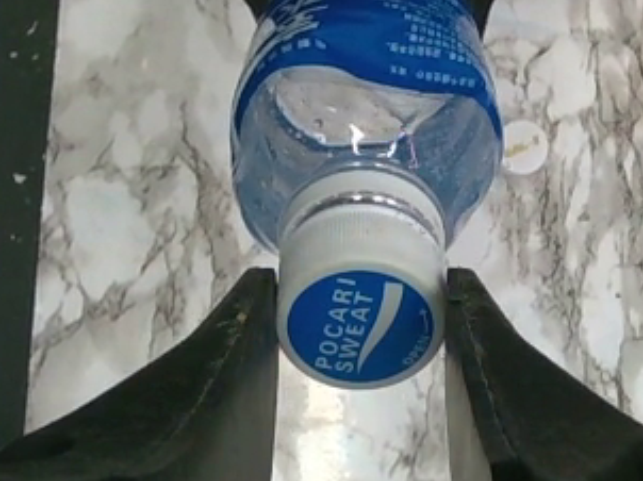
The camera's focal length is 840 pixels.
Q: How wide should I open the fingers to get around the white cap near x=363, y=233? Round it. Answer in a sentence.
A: From the image, the width of the white cap near x=363, y=233 is estimated at 3 centimetres.
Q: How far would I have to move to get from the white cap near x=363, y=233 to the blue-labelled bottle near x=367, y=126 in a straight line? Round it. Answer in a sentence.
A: The distance of the white cap near x=363, y=233 from the blue-labelled bottle near x=367, y=126 is about 3 centimetres.
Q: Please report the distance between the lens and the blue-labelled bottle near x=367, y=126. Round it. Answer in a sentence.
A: The blue-labelled bottle near x=367, y=126 has a depth from the camera of 16 centimetres.
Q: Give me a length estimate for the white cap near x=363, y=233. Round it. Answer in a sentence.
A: The true length of the white cap near x=363, y=233, not its pixel size, is 4 centimetres.
